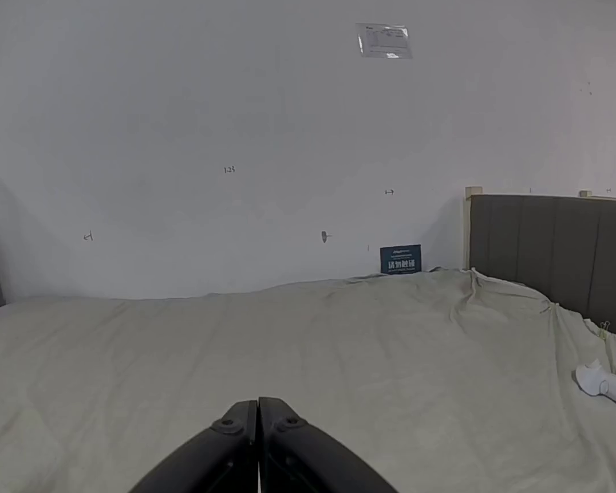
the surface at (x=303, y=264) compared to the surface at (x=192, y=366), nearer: the surface at (x=192, y=366)
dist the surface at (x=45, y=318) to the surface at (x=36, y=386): 530 millimeters
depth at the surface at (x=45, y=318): 854 millimeters
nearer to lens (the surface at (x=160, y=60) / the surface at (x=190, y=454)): the surface at (x=190, y=454)
